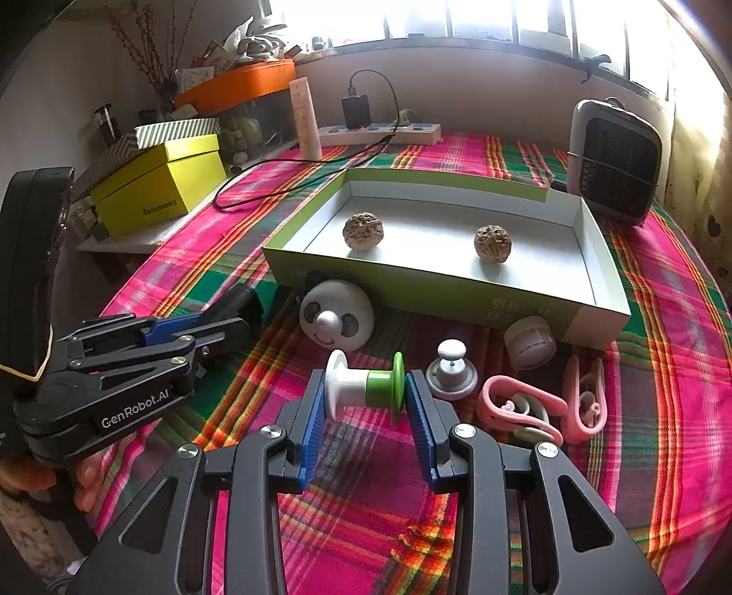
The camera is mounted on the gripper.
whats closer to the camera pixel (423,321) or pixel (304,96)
Pixel (423,321).
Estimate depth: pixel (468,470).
6.2 cm.
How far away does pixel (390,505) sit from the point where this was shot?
10.2 cm.
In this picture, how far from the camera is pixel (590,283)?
16.4 cm.
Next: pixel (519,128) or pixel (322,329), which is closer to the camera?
Pixel (322,329).
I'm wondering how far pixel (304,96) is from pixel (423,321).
38.3 cm.
